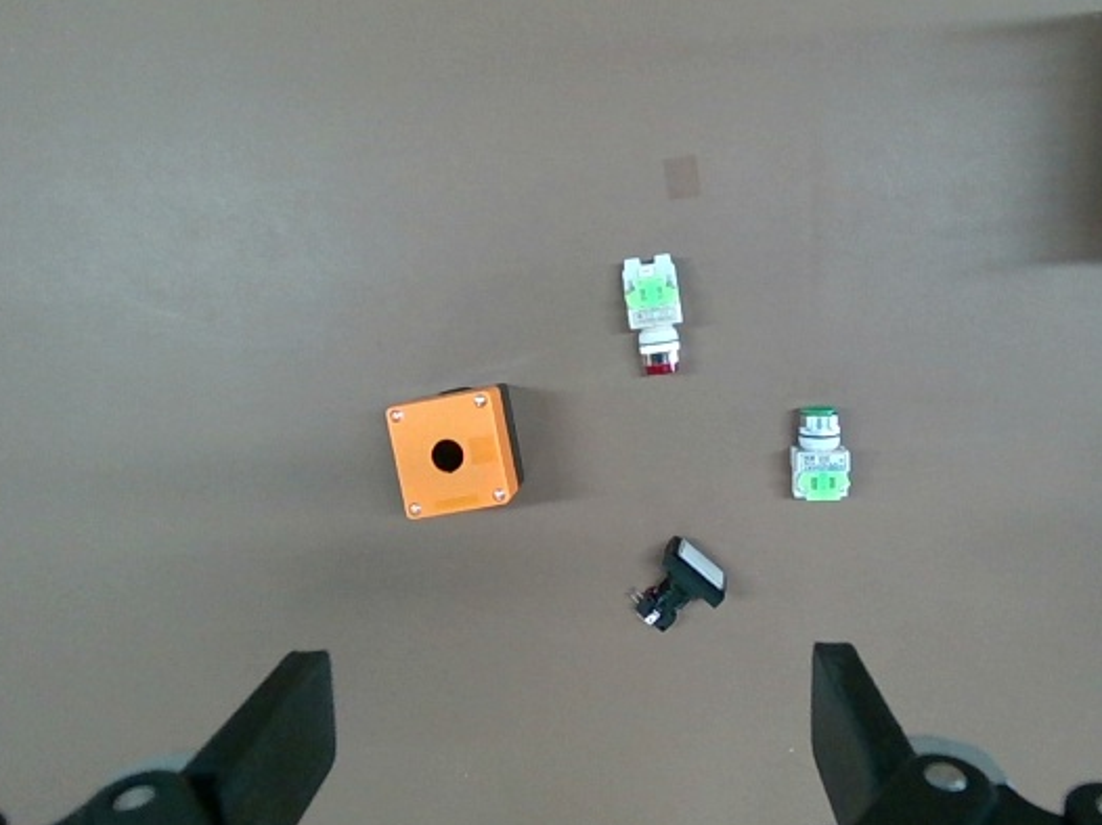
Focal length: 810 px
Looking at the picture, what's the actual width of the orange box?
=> 8.0 cm.
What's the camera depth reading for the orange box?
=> 54.1 cm.
